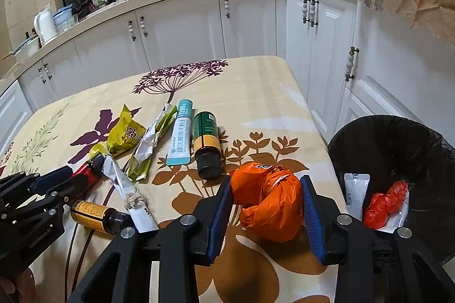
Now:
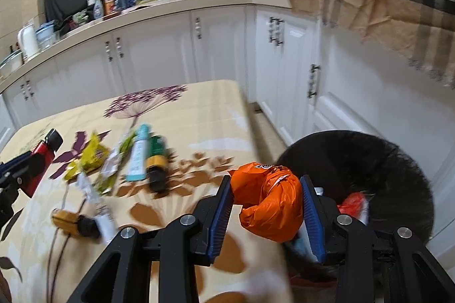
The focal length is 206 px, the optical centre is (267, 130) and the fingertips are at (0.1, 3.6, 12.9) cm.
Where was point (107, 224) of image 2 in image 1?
[144, 219]
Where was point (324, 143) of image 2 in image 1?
[372, 128]
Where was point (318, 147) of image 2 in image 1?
[367, 132]
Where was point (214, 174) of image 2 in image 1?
[278, 157]
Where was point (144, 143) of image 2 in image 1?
[186, 121]
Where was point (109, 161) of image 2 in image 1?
[144, 142]
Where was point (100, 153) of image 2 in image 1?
[132, 132]
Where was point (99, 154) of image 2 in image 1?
[131, 133]
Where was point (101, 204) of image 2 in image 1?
[135, 195]
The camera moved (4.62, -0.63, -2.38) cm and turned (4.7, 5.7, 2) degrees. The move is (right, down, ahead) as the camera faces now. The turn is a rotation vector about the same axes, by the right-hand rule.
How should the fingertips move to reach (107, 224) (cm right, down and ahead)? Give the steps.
Match in image 1: (144, 219)
Lens distortion: too large to triangulate
Estimated depth: about 12.9 cm
Right of the camera: about -14.5 cm
Down from the camera: about 8.5 cm
From the fingertips = (right, down, depth) - fingertips = (-14.5, 8.5, 12.9) - (0.1, 3.6, 12.9) = (-14.6, 4.9, 0.0) cm
Between the fingers? no
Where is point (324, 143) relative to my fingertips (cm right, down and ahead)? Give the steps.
Match in image 1: (372, 128)
Lens distortion: too large to triangulate
Estimated depth: about 36.5 cm
Right of the camera: about 10.4 cm
Down from the camera: about 2.4 cm
From the fingertips = (right, down, depth) - fingertips = (10.4, 2.4, 36.5) - (0.1, 3.6, 12.9) = (10.3, -1.2, 23.6) cm
Between the fingers? no
